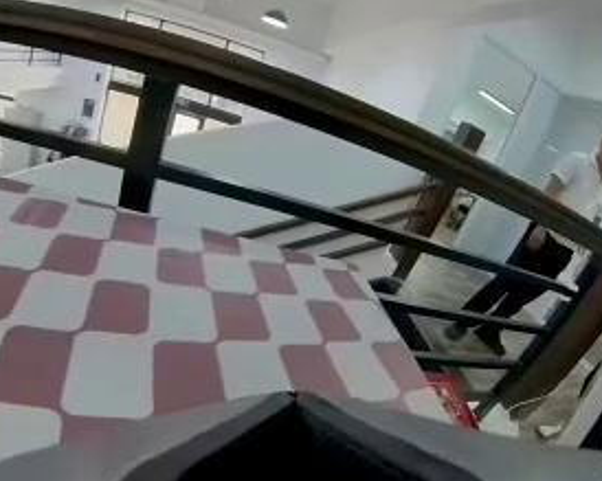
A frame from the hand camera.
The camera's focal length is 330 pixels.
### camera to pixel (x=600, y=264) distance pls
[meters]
Maybe 0.915 meters.

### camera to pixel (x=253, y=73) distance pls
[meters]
Maybe 0.505 meters.

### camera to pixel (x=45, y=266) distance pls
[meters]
Maybe 0.317 meters.

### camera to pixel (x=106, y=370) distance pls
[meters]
Maybe 0.249 meters.

